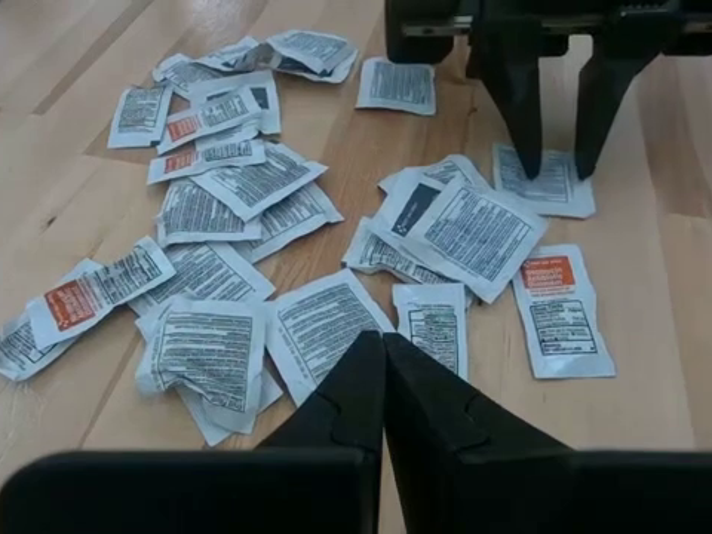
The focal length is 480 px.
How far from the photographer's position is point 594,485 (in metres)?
0.04

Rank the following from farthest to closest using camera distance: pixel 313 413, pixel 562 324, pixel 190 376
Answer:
1. pixel 562 324
2. pixel 190 376
3. pixel 313 413

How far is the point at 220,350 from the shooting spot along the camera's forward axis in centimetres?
18.7

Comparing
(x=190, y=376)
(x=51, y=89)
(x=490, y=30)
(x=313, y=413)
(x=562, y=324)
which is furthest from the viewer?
(x=51, y=89)

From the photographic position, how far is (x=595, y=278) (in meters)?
0.22

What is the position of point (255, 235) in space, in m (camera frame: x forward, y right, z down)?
(0.224, -0.047, -0.015)

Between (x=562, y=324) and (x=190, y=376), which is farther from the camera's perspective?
(x=562, y=324)

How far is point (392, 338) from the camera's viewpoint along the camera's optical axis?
4.04 inches

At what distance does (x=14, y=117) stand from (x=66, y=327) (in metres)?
0.17

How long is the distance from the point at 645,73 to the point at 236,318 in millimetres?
305

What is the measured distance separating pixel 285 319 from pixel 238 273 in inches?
1.28

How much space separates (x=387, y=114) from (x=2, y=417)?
242 mm

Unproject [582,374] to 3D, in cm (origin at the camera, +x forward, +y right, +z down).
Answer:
(19.3, 8.9, 4.3)

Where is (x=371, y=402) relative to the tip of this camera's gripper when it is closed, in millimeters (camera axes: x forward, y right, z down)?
(-39, -3, 1)

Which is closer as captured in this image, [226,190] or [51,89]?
[226,190]

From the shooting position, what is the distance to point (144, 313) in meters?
0.20

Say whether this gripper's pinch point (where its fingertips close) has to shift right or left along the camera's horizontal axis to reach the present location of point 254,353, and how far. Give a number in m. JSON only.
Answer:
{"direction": "left", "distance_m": 0.046}

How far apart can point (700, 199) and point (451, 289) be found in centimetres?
14.8

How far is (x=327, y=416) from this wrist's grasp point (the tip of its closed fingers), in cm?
4.5

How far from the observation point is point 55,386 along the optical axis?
184 mm

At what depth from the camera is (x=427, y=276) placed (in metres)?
0.21

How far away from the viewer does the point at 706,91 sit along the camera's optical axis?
1.010ft

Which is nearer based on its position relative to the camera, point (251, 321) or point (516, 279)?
point (251, 321)

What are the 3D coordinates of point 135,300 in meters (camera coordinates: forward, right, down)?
(0.204, -0.096, 0.015)

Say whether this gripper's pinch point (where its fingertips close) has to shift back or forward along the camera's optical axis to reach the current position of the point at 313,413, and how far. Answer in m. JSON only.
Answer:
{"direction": "back", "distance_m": 0.042}

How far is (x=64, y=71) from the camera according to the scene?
1.023ft

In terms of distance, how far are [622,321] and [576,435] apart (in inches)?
2.31
